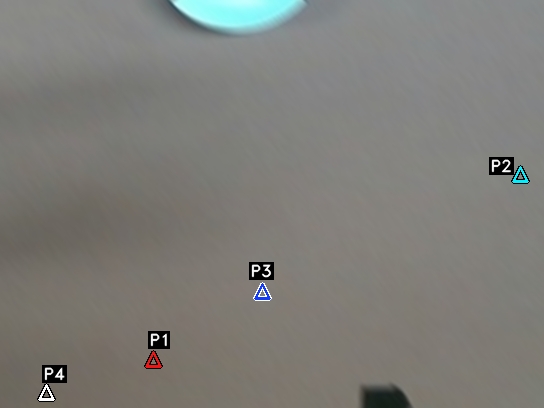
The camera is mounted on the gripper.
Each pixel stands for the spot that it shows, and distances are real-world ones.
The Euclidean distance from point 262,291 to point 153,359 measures 10.2 cm.
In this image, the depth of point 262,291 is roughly 62.6 cm.
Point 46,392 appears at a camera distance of 63.3 cm.
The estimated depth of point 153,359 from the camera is 63.4 cm.
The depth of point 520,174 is 61.8 cm.
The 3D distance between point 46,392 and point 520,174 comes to 40.1 cm.
